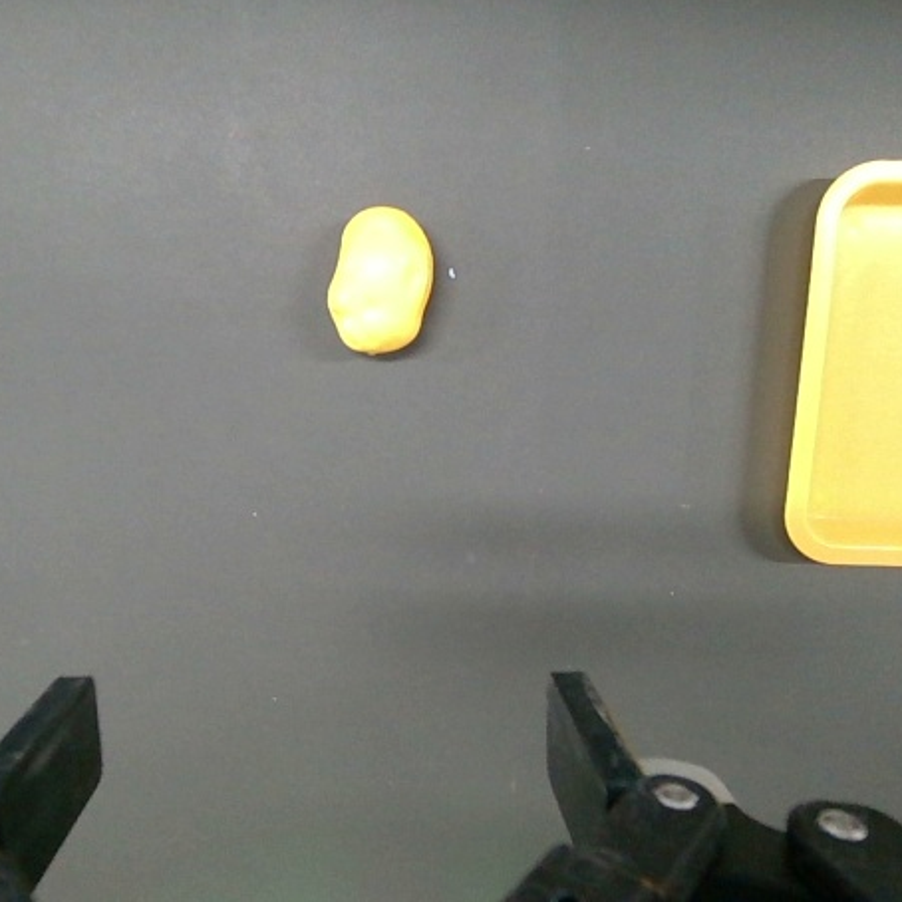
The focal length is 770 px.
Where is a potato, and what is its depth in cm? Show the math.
Position in the image: (378, 283)
Opposite edges: (364, 354), (400, 210)
Apparent span = sqrt((400 - 364)^2 + (354 - 210)^2) = 148 px
Physical span: about 9.5 cm
Distance = focal length * physical span / apparent span = 770 * 9.5 / 148 = 49.4 cm
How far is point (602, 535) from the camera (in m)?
0.556
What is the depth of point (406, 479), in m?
0.555
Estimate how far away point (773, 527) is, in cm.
54.8
